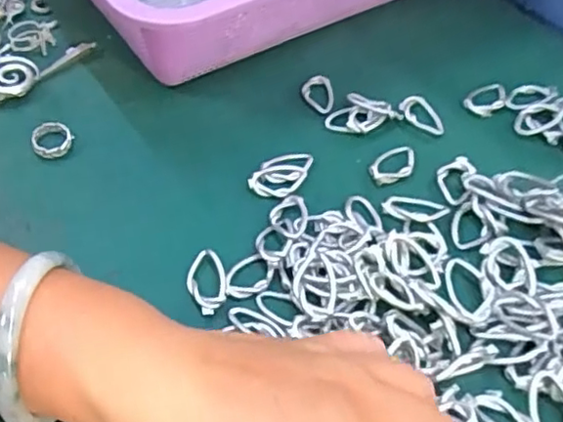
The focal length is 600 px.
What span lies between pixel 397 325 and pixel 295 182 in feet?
0.315

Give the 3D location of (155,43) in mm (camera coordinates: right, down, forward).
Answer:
(-70, -93, 325)

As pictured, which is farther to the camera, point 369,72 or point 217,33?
point 369,72

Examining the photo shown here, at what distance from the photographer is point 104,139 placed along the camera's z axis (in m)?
0.358

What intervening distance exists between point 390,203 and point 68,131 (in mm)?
187

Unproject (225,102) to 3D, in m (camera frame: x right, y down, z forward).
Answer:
(-0.038, -0.071, 0.392)

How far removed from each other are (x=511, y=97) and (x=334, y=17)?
0.121m

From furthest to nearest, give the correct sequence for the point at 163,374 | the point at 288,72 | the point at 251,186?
the point at 288,72 → the point at 251,186 → the point at 163,374

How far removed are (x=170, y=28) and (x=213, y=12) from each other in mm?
24

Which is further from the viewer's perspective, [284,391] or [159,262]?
[159,262]

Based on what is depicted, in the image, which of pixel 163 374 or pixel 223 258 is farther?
pixel 223 258

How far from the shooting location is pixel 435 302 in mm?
306

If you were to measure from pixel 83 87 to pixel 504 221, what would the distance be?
255 millimetres

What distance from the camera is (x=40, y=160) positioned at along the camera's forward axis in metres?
0.333

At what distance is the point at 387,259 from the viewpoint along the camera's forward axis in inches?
12.59

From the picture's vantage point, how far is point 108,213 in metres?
0.329

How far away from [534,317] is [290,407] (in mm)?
158

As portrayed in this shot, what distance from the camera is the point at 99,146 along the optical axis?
0.354 meters

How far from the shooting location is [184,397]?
201mm

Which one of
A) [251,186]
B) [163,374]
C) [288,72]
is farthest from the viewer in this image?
[288,72]

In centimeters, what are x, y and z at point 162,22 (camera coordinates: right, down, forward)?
(-6.1, -9.8, 30.3)

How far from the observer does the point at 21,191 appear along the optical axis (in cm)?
32.0

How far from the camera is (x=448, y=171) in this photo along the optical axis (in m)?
0.378
